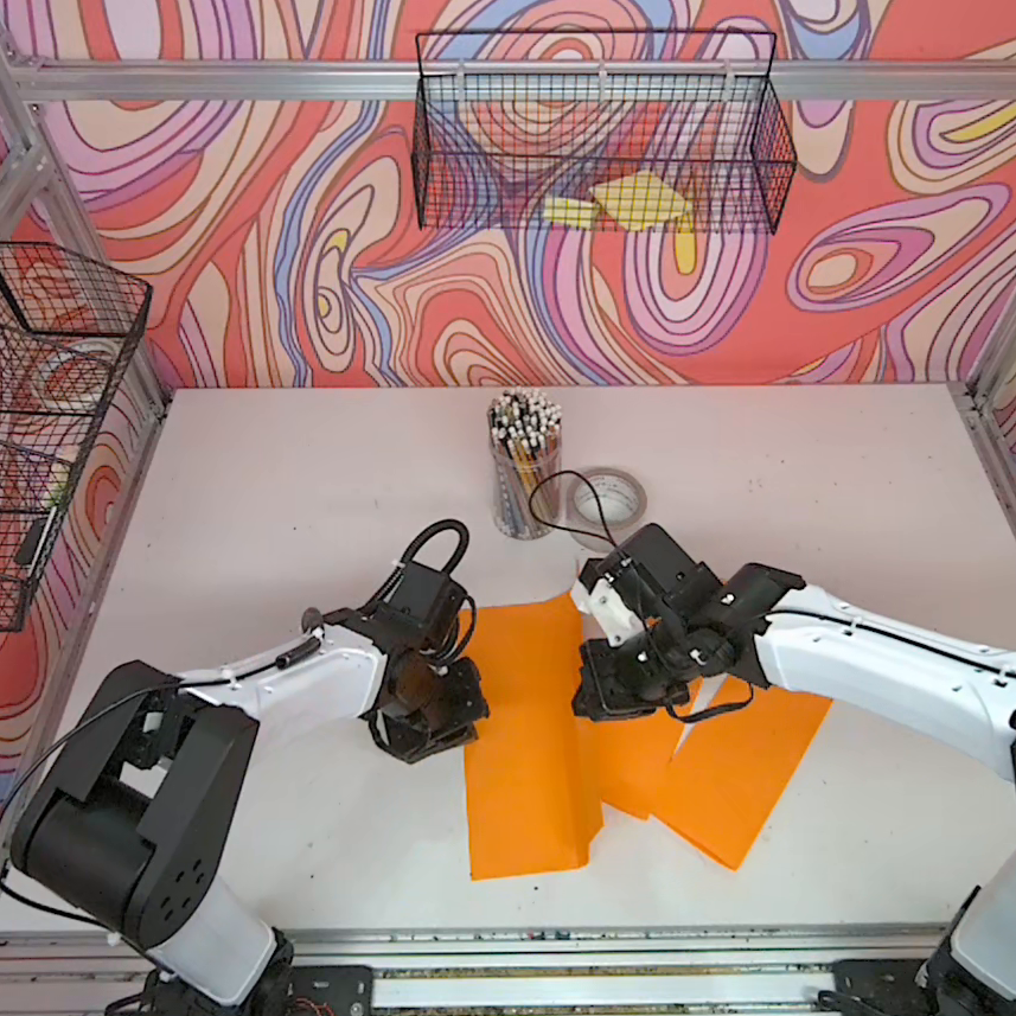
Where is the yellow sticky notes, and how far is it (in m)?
(643, 200), 0.934 m
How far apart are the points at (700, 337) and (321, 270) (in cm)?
51.9
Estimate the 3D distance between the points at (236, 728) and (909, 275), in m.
1.02
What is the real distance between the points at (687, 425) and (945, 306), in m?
0.38
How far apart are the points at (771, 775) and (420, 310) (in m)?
0.72
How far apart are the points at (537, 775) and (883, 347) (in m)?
0.78
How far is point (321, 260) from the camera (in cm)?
111.4
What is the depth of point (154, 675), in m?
0.51
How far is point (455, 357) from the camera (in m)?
1.23
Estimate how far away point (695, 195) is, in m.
1.05
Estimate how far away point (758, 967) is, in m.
0.78
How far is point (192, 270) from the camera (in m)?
1.11
